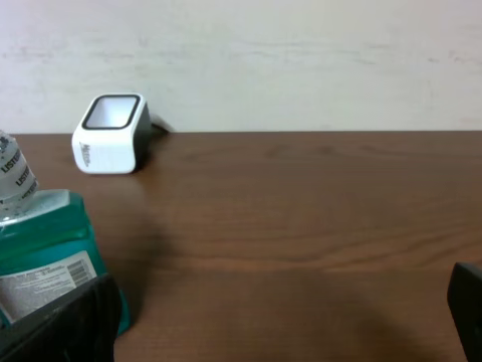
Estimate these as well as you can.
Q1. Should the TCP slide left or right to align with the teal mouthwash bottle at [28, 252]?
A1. It's left for the teal mouthwash bottle at [28, 252].

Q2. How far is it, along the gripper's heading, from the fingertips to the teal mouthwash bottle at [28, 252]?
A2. Looks like 3.1 inches.

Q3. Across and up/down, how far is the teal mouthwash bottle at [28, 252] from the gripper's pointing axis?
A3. Shift 5.7 inches left and 1.8 inches down.

